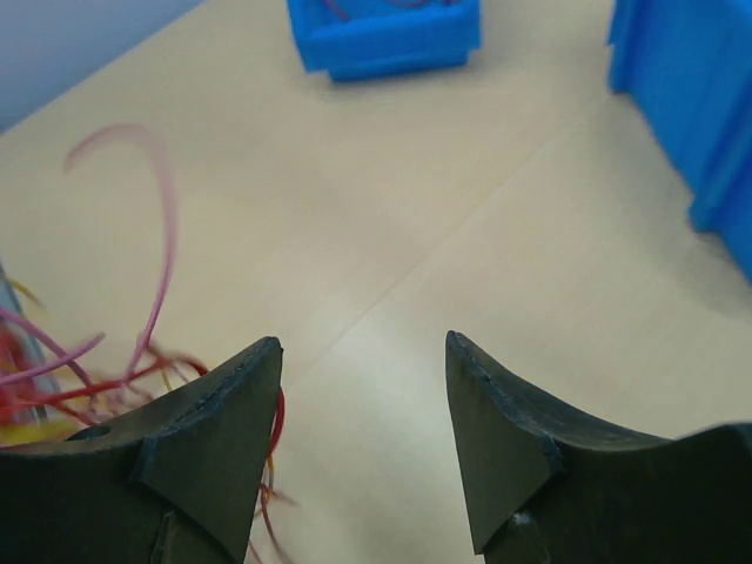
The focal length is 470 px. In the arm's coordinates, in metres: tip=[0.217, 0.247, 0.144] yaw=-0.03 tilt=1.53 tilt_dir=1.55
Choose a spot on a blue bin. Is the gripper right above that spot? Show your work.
Blue bin: pixel (384, 40)
Spot straight below the gripper: (419, 457)
Offset right in the picture ≈ 0.001 m
Offset up in the picture ≈ 0.311 m
Picture right, in the arm's axes = (cos(yaw), sin(yaw)) = (cos(-0.03), sin(-0.03)) = (1.000, -0.030)
Picture up, in the arm's axes = (-sin(yaw), cos(yaw)) = (0.030, 1.000)
Move = offset right × picture right + offset up × picture up = 0.001 × (1.000, -0.030) + 0.311 × (0.030, 1.000) = (0.010, 0.311) m
Goal = tip + move = (0.217, 0.247) + (0.010, 0.311) = (0.227, 0.558) m
Distance to move = √(0.010² + 0.311²) = 0.311 m
Lined up (within 0.02 m)? 0.311 ≥ 0.02, so no
